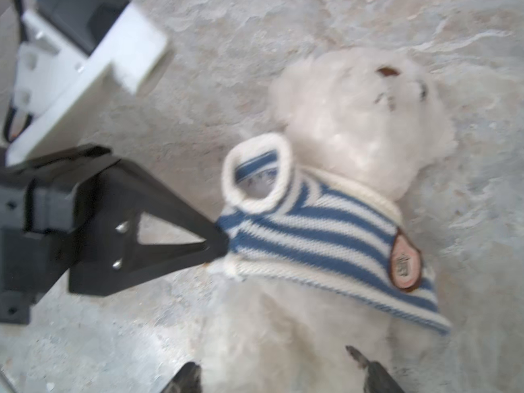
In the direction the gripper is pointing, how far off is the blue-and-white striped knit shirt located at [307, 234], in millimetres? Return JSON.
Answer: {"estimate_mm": 80}
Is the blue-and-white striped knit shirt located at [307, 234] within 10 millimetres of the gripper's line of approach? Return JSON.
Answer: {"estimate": false}
